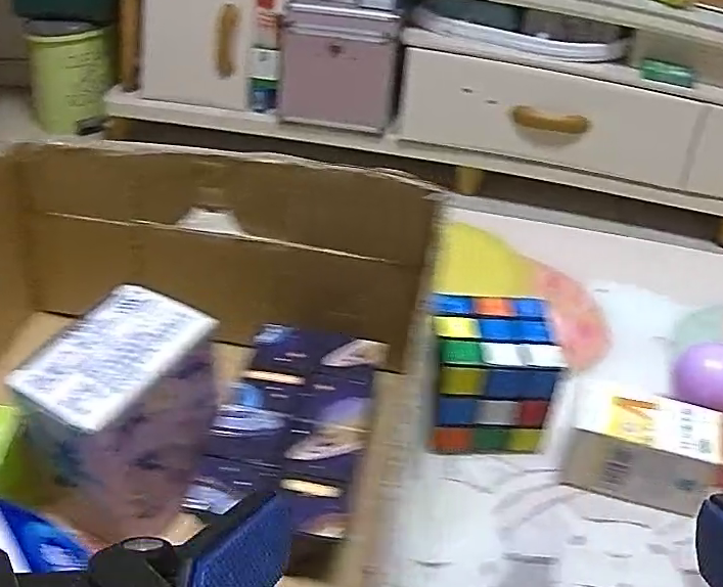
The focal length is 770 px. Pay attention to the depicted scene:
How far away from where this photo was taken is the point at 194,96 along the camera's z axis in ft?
4.645

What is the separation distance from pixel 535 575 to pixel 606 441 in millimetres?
63

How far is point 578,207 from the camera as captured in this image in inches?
54.67

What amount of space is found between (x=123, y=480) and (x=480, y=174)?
1.230m

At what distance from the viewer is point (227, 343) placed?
1.194ft

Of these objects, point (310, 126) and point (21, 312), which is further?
point (310, 126)

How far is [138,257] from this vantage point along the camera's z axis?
347 mm

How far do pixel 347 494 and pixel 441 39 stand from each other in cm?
112.8

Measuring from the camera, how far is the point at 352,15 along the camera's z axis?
1241 millimetres

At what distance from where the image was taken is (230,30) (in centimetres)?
133.0

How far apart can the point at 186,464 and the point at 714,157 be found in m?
1.233

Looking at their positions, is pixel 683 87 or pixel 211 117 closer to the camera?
pixel 683 87

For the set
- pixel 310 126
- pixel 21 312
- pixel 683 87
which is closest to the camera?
pixel 21 312

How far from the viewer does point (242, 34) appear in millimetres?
1329

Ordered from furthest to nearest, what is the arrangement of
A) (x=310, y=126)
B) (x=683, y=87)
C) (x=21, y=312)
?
(x=310, y=126) → (x=683, y=87) → (x=21, y=312)

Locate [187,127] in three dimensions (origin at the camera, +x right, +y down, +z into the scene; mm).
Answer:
(-360, -334, 1500)

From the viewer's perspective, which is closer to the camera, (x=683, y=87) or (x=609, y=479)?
(x=609, y=479)

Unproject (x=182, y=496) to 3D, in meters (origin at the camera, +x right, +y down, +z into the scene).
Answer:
(-0.067, 0.072, 0.266)

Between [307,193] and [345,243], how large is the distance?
27 mm

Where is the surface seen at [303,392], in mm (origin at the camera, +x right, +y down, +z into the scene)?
(-23, 38, 294)

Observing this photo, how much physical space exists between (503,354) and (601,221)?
113.4cm

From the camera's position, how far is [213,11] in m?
1.317

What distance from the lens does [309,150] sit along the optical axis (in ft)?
4.845
